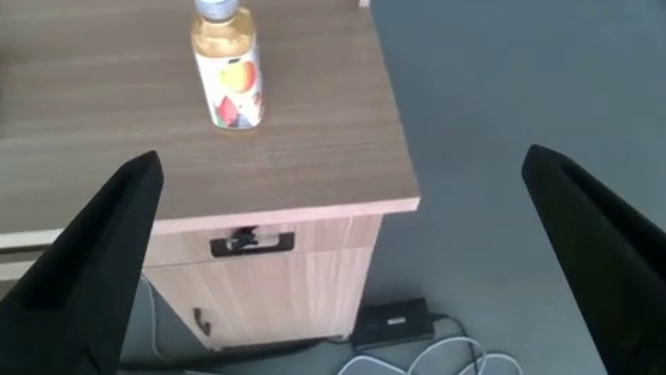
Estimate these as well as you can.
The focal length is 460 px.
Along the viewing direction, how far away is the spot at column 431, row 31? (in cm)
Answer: roughly 179.3 cm
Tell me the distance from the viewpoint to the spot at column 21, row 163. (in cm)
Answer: roughly 51.6 cm
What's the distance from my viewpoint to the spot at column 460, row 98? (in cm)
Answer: roughly 160.7 cm
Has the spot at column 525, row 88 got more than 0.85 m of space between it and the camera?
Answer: yes
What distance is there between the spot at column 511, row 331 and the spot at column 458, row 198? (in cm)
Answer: roughly 39.4 cm
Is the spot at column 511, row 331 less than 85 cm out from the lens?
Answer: no
